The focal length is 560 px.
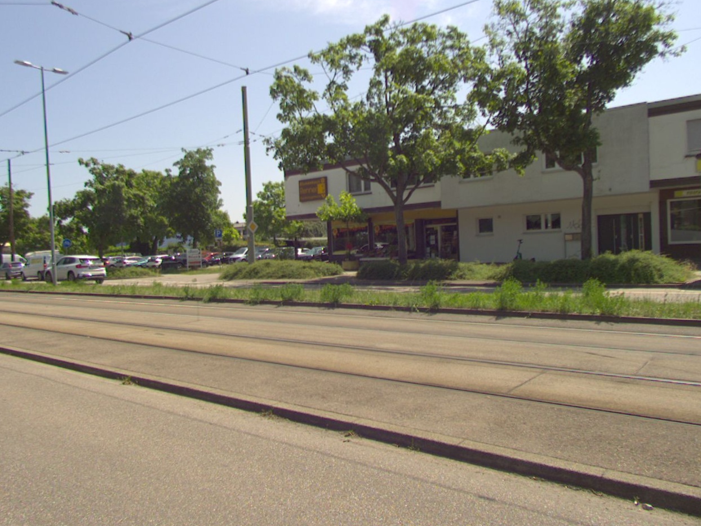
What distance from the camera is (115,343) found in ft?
32.2

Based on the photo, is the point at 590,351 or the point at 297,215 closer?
the point at 590,351

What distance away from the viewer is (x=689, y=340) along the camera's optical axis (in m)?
8.08

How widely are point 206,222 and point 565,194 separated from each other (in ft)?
91.7

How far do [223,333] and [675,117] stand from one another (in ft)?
73.8

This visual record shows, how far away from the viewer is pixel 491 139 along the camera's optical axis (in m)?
29.3

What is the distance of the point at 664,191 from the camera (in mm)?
26643

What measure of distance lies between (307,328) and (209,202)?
3498cm

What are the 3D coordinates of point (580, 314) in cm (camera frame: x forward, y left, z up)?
(1024, -406, -88)

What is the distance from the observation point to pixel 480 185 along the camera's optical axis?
29793 millimetres

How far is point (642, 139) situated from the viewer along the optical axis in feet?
82.8

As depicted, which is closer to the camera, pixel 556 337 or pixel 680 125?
pixel 556 337

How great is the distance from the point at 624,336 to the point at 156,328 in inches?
342

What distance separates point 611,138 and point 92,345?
946 inches

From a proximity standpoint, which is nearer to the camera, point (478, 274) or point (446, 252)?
point (478, 274)

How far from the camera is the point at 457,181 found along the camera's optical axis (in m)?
30.6

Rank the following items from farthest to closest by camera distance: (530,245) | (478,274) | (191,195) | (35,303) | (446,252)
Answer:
(191,195)
(446,252)
(530,245)
(478,274)
(35,303)

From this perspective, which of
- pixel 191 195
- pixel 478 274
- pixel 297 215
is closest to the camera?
pixel 478 274

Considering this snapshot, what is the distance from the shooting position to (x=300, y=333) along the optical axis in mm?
9912

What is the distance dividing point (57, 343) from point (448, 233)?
111 ft

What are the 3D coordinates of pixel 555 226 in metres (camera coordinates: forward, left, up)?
(29.85, -10.56, 1.85)

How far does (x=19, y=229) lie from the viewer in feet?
174

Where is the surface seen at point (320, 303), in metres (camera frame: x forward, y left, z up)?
(13.86, 0.75, -0.97)
